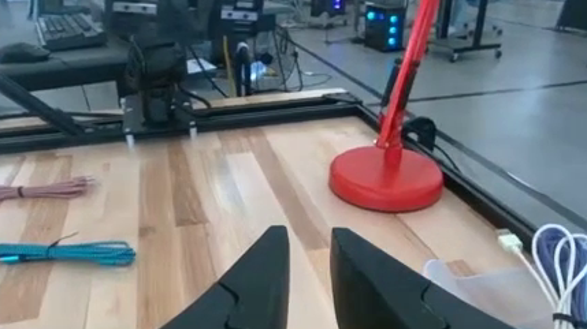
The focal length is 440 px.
Where along the depth axis is the point at column 293, row 120, counting from the camera in m? Answer in a sentence.
The point at column 293, row 120 lies at roughly 0.82 m from the camera.
What's the spatial distance between the point at column 293, row 120 and the point at column 501, row 60 in m? Answer in a sentence.
The distance from the point at column 293, row 120 to the point at column 501, row 60 is 4.30 m.
Work out which of the point at column 288, row 74 and the point at column 501, row 60 is closer to the camera. Answer in a sentence.
When the point at column 288, row 74 and the point at column 501, row 60 are compared by distance to the camera, the closer is the point at column 288, row 74.
If you stretched a string from the point at column 190, row 26 straight to the point at column 516, row 197, how long would it be in m? Answer in a sentence.
The direct distance between the point at column 190, row 26 and the point at column 516, row 197 works out to 2.08 m.
